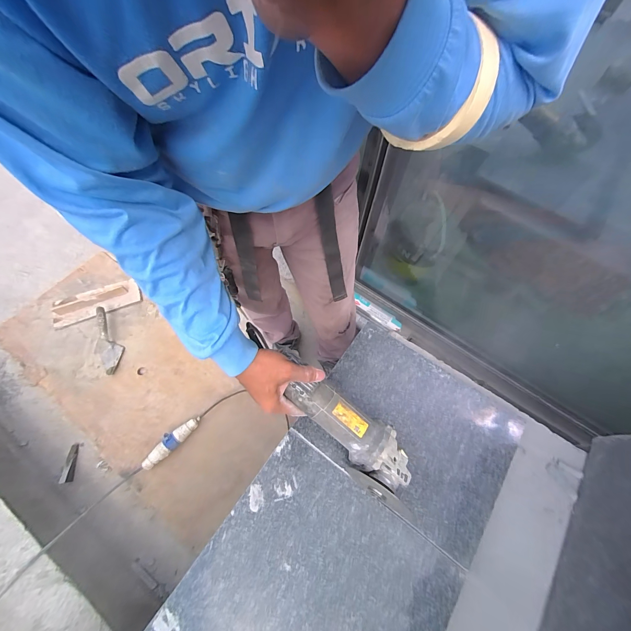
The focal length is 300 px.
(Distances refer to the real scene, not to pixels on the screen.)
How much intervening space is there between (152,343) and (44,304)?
1.700ft

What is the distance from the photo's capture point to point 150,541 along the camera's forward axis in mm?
959

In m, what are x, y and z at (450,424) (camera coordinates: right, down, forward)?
(0.235, 0.191, 0.516)

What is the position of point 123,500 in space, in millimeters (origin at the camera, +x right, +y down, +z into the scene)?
(-645, 622, 992)

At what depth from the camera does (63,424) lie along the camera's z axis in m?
1.088

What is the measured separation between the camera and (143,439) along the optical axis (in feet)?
3.416

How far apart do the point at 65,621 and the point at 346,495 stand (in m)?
0.851

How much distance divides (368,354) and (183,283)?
0.360 metres

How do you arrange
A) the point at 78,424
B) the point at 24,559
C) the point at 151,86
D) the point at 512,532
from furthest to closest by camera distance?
the point at 78,424 > the point at 24,559 > the point at 512,532 > the point at 151,86

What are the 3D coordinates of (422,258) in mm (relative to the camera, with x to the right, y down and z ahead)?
(316, -167, 868)

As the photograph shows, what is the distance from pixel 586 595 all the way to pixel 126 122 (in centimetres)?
77.1

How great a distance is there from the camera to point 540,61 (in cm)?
21.0

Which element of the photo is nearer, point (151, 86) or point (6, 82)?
point (6, 82)

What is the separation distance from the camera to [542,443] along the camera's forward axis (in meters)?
0.543

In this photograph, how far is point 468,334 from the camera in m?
0.894

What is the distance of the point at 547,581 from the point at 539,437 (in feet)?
0.701

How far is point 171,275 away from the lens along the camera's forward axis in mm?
322

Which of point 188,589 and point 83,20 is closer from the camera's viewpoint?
point 83,20

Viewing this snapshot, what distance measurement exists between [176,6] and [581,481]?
798 mm

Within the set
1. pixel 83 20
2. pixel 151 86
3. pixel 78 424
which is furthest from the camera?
pixel 78 424

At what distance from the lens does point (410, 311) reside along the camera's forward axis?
3.194 feet

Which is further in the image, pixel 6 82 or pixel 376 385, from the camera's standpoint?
pixel 376 385

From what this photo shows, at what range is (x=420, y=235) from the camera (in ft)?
2.844
